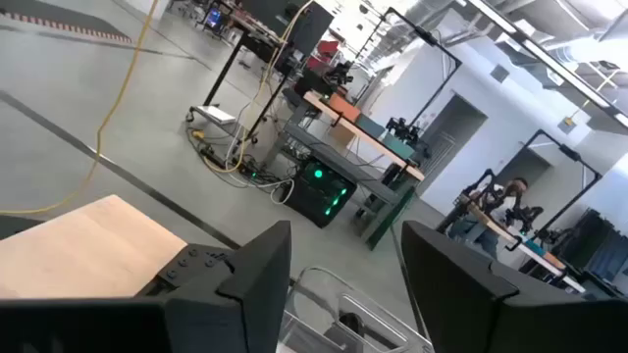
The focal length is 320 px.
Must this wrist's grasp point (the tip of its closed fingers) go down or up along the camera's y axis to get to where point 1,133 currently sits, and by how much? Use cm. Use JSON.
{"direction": "up", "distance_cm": 21.2}

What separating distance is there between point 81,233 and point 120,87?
2319 mm

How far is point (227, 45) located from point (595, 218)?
444.8 cm

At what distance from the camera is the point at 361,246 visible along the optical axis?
241.8cm

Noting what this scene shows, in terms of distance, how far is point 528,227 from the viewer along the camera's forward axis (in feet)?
9.13

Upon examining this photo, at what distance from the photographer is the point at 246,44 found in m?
2.13

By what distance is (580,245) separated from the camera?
9.659 feet

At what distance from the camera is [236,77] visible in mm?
3358

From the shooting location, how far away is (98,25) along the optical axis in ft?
9.07

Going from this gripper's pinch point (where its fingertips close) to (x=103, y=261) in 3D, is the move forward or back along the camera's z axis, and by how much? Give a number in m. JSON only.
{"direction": "forward", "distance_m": 0.162}

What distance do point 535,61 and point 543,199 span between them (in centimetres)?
151.9

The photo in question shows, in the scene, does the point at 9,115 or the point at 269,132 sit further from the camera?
the point at 269,132

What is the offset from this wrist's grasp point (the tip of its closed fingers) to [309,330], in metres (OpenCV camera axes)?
(-0.018, 0.144, 0.233)

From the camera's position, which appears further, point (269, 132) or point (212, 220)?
point (269, 132)

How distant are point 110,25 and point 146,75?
84.7 cm

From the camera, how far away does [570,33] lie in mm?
2953

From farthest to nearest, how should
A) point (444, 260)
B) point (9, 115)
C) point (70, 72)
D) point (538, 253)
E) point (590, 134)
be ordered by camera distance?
point (590, 134) → point (538, 253) → point (70, 72) → point (9, 115) → point (444, 260)

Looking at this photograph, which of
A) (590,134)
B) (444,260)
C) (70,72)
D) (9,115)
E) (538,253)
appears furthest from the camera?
(590,134)

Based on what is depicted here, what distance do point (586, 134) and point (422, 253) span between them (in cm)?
446.9

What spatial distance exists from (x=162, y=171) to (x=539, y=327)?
6.200 ft

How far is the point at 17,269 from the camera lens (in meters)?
0.23

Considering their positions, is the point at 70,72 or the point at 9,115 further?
the point at 70,72

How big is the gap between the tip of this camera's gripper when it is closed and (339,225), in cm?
239.9

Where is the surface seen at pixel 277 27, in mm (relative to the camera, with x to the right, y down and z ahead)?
(-252, -966, 2006)

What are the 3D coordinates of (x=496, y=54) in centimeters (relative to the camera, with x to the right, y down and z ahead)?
(203.0, -142.6, 356.6)

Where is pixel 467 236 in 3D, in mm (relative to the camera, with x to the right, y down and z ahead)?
(1295, 487, 2717)

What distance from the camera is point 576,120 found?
11.268ft
